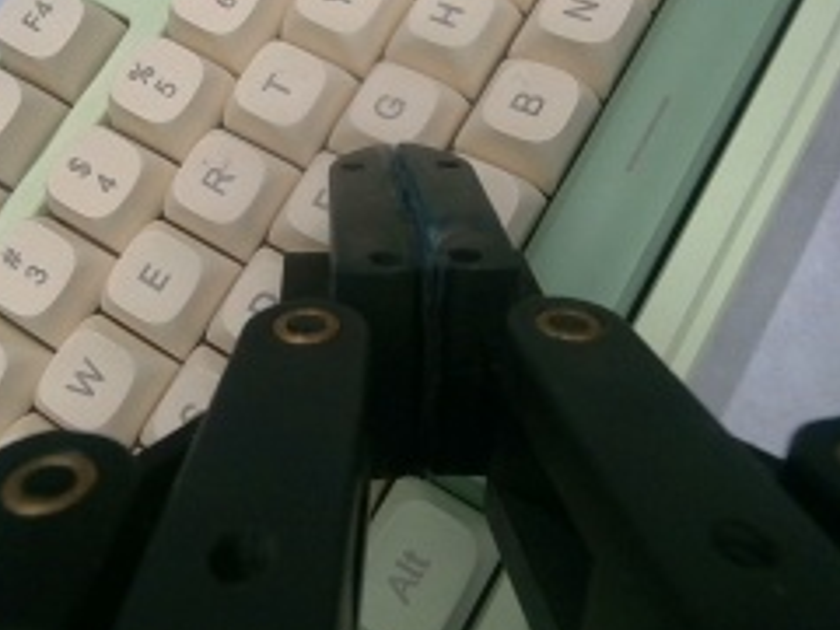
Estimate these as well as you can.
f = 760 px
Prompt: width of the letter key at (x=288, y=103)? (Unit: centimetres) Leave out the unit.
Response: 1.9

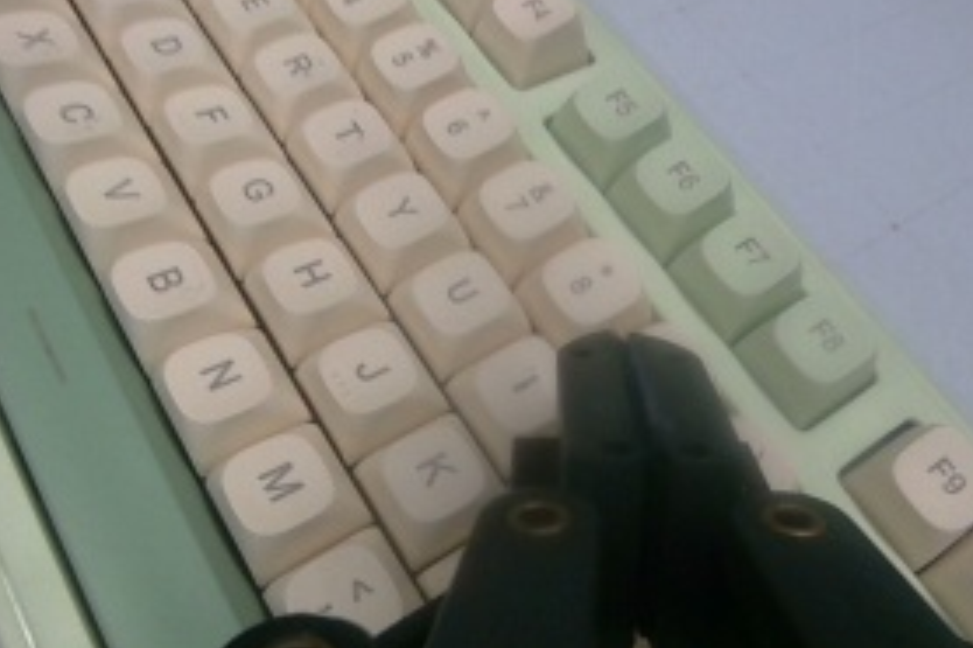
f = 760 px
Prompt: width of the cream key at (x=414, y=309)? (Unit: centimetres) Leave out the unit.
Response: 1.6

